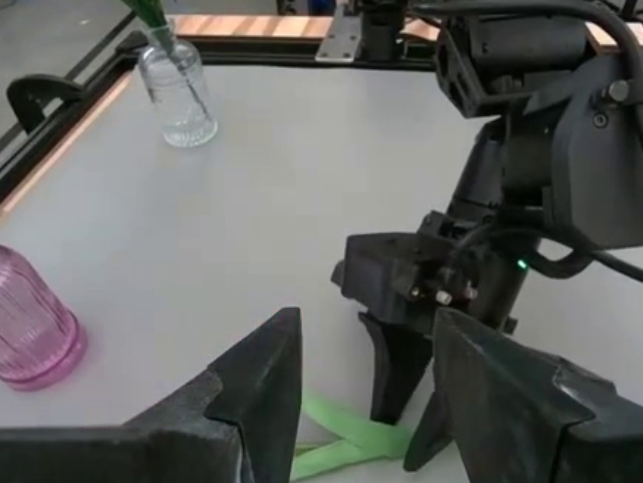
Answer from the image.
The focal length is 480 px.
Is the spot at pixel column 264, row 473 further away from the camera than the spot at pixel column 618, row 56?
nope
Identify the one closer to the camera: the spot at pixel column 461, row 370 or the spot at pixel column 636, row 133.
the spot at pixel column 461, row 370
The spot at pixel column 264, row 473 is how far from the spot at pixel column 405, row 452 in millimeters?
252 mm
